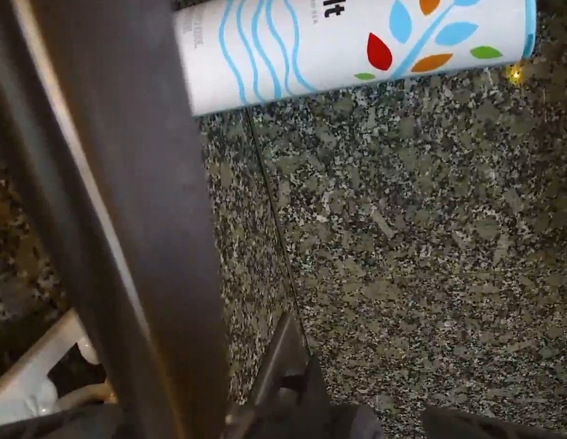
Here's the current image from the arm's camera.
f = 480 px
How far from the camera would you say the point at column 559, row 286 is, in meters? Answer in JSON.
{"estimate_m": 0.444}
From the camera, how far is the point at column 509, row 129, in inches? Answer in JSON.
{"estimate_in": 15.4}
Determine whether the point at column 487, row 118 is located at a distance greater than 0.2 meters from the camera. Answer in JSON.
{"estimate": true}
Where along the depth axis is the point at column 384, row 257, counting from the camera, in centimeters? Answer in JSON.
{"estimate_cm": 47.2}
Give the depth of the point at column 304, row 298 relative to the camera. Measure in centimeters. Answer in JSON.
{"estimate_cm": 51.7}
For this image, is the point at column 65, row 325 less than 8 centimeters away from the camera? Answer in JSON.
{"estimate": false}
